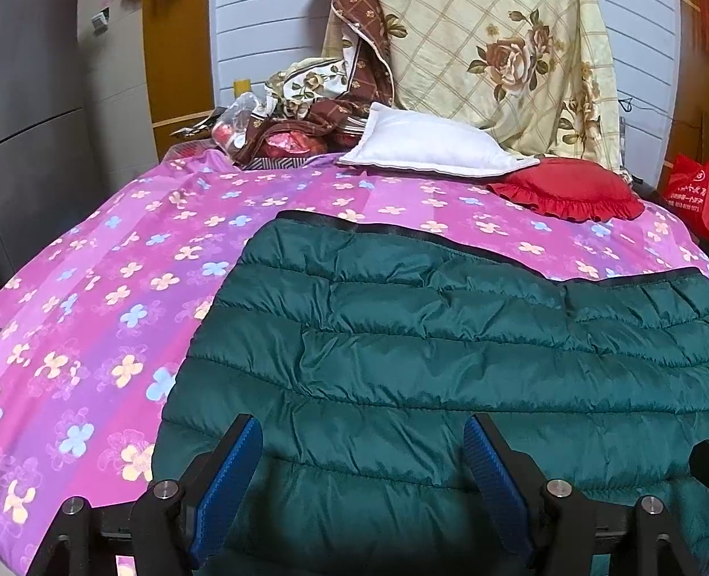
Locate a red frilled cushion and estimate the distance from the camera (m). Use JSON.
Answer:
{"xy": [574, 188], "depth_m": 0.591}

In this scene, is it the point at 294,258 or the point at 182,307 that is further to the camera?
the point at 182,307

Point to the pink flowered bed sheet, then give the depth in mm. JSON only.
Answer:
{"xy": [98, 299], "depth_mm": 381}

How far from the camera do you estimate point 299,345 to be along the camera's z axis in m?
0.185

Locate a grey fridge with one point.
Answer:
[24,106]

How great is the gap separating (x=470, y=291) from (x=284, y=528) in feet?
0.536

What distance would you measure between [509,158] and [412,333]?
66.5 centimetres

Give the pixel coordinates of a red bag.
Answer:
[704, 197]

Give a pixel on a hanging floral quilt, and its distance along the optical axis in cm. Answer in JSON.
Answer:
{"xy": [506, 44], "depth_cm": 76.0}

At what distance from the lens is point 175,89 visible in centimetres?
111.0

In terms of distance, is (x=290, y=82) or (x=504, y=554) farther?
(x=290, y=82)

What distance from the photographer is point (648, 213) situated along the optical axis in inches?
23.86

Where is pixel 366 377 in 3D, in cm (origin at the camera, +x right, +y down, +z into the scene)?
(0.6, 4.4, 16.6)

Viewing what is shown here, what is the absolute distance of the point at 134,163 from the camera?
4.476 feet

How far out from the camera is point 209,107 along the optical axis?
1145 millimetres

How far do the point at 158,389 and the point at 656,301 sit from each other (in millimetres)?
440

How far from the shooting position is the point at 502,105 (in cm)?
85.1

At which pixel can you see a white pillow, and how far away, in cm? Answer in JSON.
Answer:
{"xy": [432, 146], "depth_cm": 71.7}

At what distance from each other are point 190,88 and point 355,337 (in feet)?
4.579

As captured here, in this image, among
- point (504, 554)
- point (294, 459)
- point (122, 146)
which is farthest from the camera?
point (122, 146)

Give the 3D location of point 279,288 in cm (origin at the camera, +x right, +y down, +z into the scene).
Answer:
(-4.7, 0.0, 21.5)

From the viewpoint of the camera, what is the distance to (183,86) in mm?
1100

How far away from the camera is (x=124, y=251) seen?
18.57 inches
